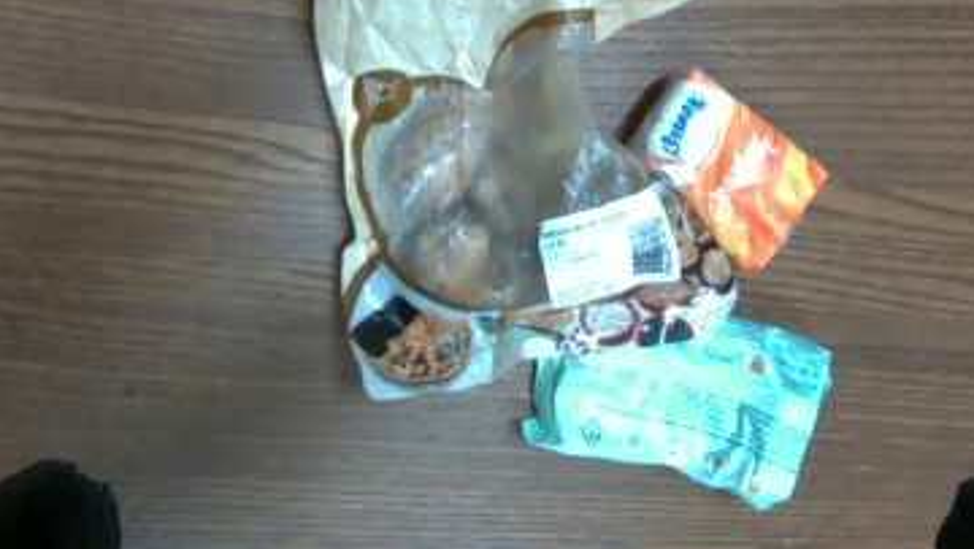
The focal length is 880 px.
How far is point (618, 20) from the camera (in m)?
0.312
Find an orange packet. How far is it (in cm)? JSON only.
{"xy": [745, 177], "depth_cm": 35.0}
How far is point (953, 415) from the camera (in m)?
0.406
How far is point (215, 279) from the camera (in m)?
0.327
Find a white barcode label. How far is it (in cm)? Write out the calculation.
Pixel: (607, 247)
Opposite edges: (544, 264), (670, 232)
Size in pixels = √((670 - 544)² + (264 - 232)²) = 130 px
Physical size ≈ 4.6 cm
Distance from the camera = focal length × physical size / size in pixels = 880 × 4.6 / 130 = 31.1 cm
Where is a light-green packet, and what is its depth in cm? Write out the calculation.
Pixel: (704, 407)
Opposite edges: (552, 357), (813, 432)
Size in pixels = √((813 - 552)² + (432 - 357)²) = 272 px
Physical size ≈ 10.7 cm
Distance from the camera = focal length × physical size / size in pixels = 880 × 10.7 / 272 = 34.6 cm
